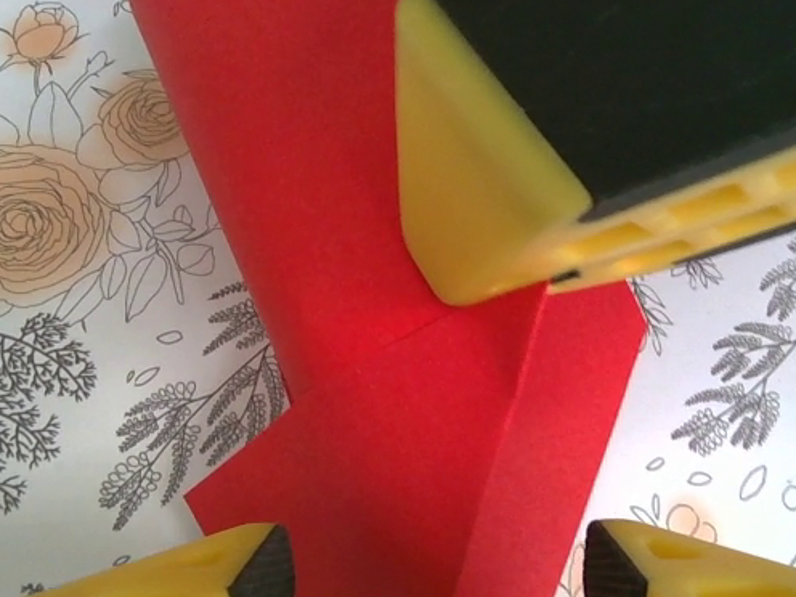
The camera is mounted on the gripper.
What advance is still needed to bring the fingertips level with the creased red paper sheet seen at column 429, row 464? The creased red paper sheet seen at column 429, row 464: 0.8 centimetres.
